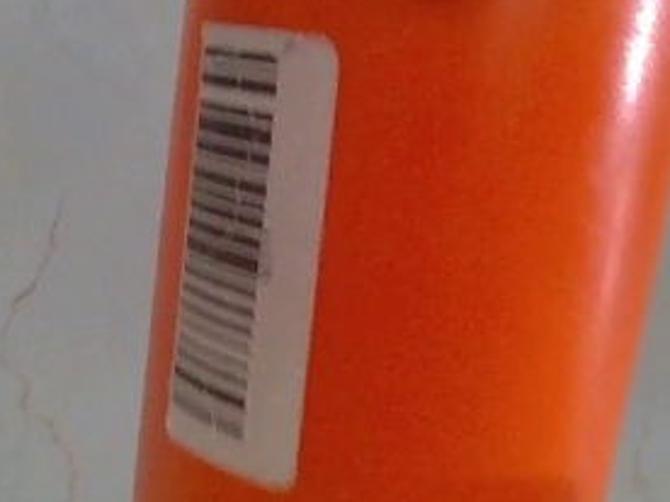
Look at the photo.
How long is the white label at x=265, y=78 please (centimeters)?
4.0 cm.
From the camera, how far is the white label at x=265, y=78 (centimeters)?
8.2 cm.
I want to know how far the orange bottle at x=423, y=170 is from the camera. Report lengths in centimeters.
7.8 cm.
